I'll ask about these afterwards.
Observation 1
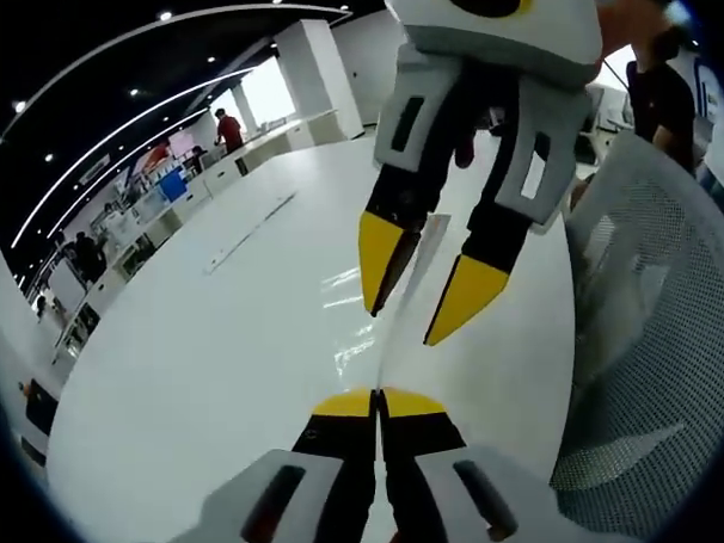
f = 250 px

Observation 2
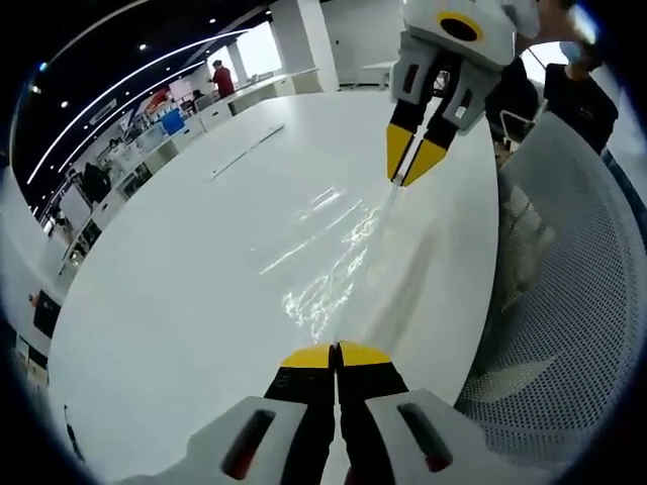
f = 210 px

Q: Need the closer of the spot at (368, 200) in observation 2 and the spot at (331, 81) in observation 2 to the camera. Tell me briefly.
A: Going with the spot at (368, 200) in observation 2.
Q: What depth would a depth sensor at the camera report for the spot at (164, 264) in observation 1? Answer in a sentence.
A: The spot at (164, 264) in observation 1 sits about 0.60 metres away.
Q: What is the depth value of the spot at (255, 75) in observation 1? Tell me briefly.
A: Looks like 4.01 metres.
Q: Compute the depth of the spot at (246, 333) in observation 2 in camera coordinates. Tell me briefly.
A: Approximately 0.20 metres.
